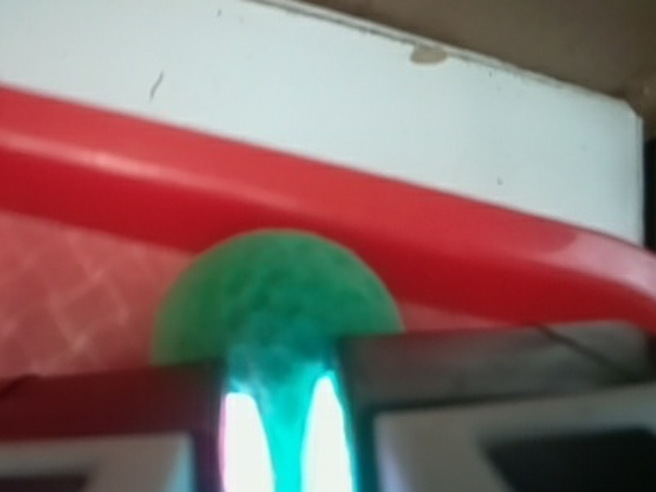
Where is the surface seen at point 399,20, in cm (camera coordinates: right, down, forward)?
(1.6, -5.1, 12.0)

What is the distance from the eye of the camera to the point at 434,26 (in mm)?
120

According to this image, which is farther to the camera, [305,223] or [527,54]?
[527,54]

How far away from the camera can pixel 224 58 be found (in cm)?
11.1

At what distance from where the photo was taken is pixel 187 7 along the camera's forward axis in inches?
4.36

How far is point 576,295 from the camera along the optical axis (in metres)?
0.100

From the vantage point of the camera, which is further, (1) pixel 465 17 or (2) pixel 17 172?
(1) pixel 465 17

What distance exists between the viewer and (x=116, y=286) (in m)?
0.093

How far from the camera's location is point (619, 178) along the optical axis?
5.25 inches

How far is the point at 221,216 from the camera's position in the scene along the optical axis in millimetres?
88

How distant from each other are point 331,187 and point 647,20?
0.264ft

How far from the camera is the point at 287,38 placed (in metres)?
0.116

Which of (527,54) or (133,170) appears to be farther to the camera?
(527,54)

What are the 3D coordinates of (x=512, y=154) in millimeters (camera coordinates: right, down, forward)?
(43, -21, 126)

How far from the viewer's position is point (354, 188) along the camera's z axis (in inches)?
3.47

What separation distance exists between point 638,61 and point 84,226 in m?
0.126

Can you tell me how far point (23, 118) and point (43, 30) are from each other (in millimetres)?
36

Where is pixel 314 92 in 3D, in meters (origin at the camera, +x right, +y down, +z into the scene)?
(-0.003, -0.033, 0.115)

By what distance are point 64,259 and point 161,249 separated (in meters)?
0.017

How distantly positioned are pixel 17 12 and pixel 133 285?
0.202 ft

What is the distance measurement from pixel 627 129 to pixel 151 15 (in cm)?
11.8
